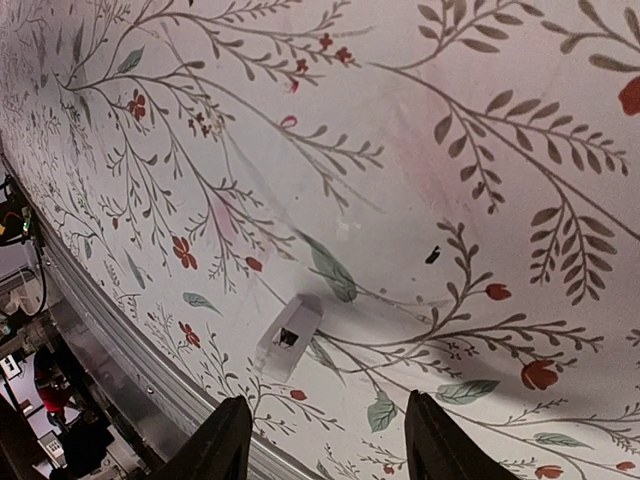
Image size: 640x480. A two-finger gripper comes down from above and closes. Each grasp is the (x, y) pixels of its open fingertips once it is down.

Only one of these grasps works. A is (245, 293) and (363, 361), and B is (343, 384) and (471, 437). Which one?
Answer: A

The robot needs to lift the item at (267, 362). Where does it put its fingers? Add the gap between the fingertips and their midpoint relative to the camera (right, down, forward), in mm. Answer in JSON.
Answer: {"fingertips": [[261, 314], [341, 352]], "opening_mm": 35, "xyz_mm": [-8, 34, 121]}

